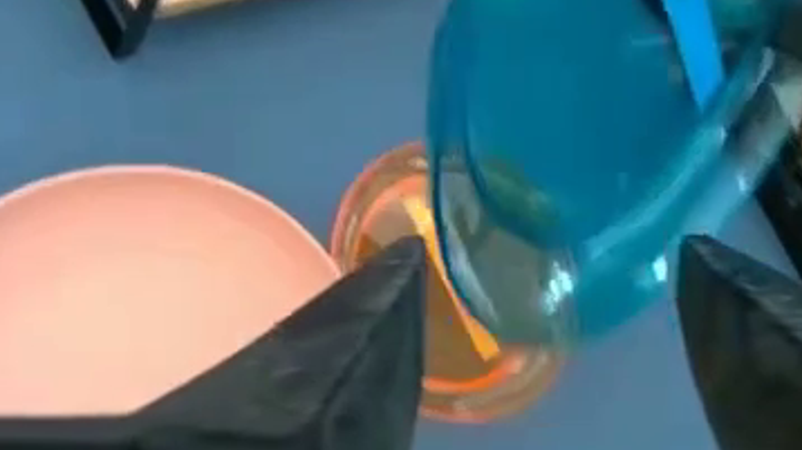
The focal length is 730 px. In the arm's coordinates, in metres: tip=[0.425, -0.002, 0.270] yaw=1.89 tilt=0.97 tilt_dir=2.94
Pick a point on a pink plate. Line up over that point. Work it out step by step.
Pink plate: at (108, 280)
Going straight down, the gripper lands at: (149, 419)
Error right in the image ≈ -0.027 m
Error up in the image ≈ 0.054 m
Image right, in the arm's axes = (cos(yaw), sin(yaw)) = (cos(1.89), sin(1.89)) = (-0.314, 0.949)
Image up, in the arm's axes = (-sin(yaw), cos(yaw)) = (-0.949, -0.314)
Move = error right · image right + error up · image up = -0.027 · (-0.314, 0.949) + 0.054 · (-0.949, -0.314) = (-0.043, -0.043) m
Target = tip + move = (0.425, -0.002) + (-0.043, -0.043) = (0.382, -0.045) m
Distance to move = √((-0.043)² + (-0.043)²) = 0.061 m
Lined up to begin with (within 0.02 m)? 0.061 ≥ 0.02, so no
